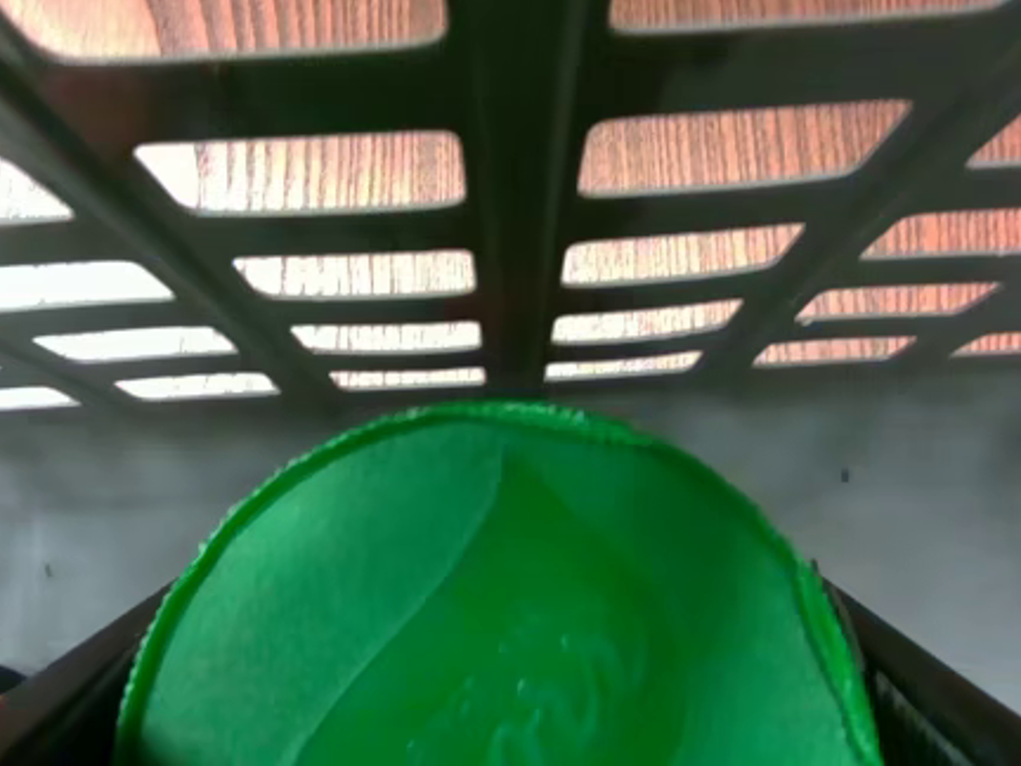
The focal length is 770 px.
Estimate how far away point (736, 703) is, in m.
0.059
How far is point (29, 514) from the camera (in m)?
0.151
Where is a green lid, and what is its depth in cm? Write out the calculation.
Location: (497, 592)
Edges: (178, 583), (818, 583)
Size in pixels = 818 − 178 = 640 px
True size ≈ 5.5 cm
Distance = focal length × true size / size in pixels = 770 × 5.5 / 640 = 6.6 cm
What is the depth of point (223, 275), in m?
0.087
